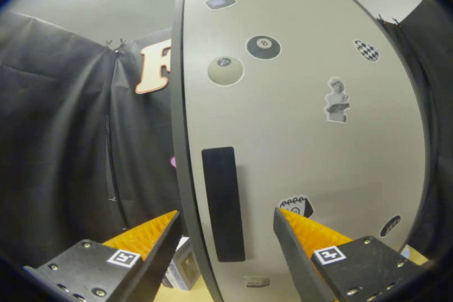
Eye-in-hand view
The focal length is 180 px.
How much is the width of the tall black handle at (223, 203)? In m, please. 0.035 meters
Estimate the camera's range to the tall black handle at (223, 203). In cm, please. 18.2 centimeters
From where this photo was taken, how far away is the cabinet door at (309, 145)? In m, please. 0.185 meters
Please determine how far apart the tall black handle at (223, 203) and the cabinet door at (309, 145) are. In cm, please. 11.7 centimeters
